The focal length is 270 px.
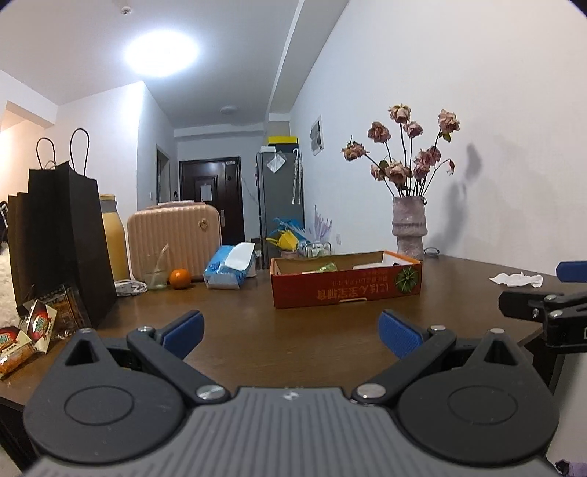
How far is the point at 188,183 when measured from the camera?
16.011ft

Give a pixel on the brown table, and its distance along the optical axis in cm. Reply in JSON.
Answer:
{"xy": [257, 330], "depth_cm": 43.9}

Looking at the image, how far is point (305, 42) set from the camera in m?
2.090

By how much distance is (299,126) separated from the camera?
339.5 centimetres

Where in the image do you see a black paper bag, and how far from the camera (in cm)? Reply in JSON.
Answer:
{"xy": [62, 242], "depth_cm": 37.6}

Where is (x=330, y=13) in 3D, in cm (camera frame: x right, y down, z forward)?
(30.7, -187.5, 161.3)

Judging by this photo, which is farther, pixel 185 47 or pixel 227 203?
pixel 227 203

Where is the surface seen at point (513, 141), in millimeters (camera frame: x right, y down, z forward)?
(695, -325, 604)

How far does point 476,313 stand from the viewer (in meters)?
0.401

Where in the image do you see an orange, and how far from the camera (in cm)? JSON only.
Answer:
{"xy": [179, 278], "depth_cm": 73.0}

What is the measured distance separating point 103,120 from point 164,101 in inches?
41.15

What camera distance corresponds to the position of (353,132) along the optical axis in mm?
1841

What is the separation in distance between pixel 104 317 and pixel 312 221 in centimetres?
279.2

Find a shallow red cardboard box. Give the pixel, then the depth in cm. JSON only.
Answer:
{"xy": [345, 290], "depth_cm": 54.2}

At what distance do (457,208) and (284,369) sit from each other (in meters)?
0.955

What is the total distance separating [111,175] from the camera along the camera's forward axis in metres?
2.563

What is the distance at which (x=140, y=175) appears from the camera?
2794mm

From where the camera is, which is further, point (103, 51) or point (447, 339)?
point (103, 51)

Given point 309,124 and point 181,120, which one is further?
point 181,120

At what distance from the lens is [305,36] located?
6.523ft

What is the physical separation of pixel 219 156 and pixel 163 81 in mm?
2296
